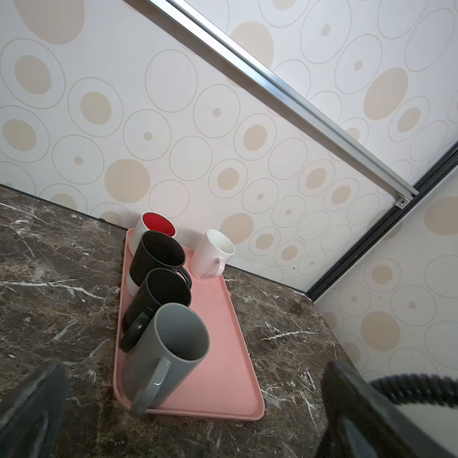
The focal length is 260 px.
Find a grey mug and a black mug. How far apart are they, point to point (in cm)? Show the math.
Grey mug: at (159, 360), depth ≈ 29.7 cm
Black mug: at (164, 288), depth ≈ 43.2 cm
Difference in the image plane ≈ 4.9 cm
Depth difference = 43.2 − 29.7 = 13.5 cm
Distance = √(difference in the image plane² + depth difference²) = √(4.9² + 13.5²) = 14.4 cm
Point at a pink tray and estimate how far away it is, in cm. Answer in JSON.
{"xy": [217, 392], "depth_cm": 42.2}
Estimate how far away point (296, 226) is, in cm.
78.2
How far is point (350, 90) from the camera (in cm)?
57.2
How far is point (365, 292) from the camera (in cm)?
82.1
